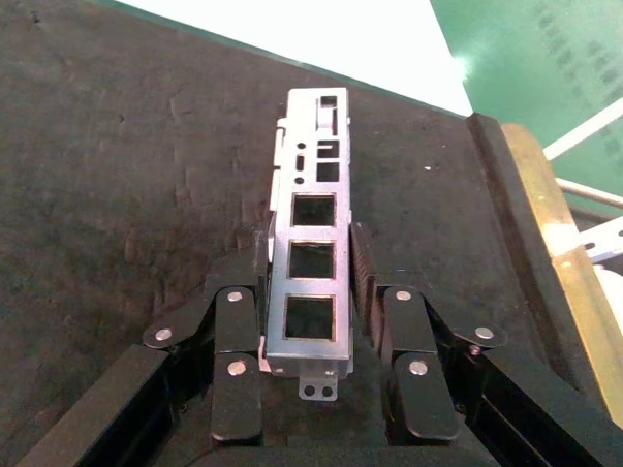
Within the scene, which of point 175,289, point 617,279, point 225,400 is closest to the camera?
point 225,400

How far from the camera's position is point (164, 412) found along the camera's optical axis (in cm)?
9.9

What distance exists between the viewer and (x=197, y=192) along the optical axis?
0.591ft

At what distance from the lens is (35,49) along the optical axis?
0.569ft

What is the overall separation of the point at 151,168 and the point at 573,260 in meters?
0.242

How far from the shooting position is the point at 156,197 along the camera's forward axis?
170mm

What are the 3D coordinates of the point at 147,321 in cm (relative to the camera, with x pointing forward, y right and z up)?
(14.8, -5.6, -3.0)

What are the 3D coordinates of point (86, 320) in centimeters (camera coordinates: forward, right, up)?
(13.9, -7.2, -2.8)

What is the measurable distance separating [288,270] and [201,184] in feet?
0.187

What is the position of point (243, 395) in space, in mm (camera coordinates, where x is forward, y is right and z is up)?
(88, -14, -32)

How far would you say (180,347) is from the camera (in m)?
0.102

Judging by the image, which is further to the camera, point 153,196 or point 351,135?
point 351,135

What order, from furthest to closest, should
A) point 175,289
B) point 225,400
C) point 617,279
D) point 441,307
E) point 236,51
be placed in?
point 617,279 → point 236,51 → point 175,289 → point 441,307 → point 225,400

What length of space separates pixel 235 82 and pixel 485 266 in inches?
6.30

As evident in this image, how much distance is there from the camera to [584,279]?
26.9 centimetres

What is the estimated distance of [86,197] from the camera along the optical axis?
156mm

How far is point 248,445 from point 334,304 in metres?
0.071

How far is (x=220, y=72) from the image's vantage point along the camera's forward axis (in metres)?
0.216

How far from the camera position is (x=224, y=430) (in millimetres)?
81

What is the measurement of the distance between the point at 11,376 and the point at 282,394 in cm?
8.7

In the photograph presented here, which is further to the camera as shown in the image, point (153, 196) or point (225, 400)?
point (153, 196)

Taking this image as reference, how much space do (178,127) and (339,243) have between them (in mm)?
88
